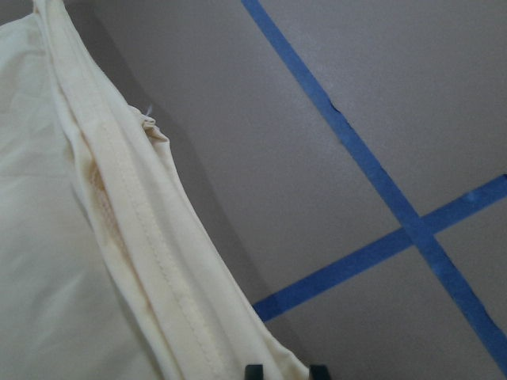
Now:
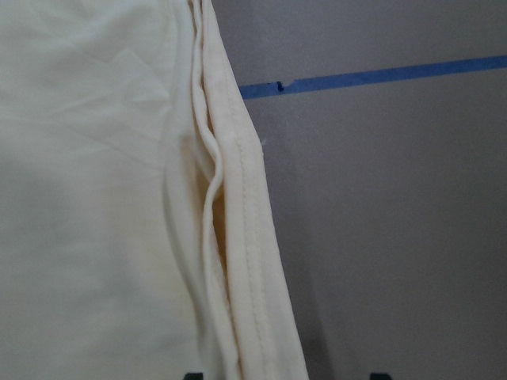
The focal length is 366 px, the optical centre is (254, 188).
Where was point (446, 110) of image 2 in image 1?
out of view
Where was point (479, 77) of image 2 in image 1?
out of view
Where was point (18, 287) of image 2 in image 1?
out of view
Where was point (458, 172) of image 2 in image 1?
out of view
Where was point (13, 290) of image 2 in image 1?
out of view
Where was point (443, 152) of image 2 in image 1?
out of view
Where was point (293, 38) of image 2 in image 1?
out of view
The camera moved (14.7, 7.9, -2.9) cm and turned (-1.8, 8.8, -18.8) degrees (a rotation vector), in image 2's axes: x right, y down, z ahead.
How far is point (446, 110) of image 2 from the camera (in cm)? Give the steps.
Same point in image 1: out of view, so can't triangulate
Depth ≈ 24.0 cm
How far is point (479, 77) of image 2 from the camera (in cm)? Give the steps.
Same point in image 1: out of view, so can't triangulate
Depth ≈ 25.2 cm
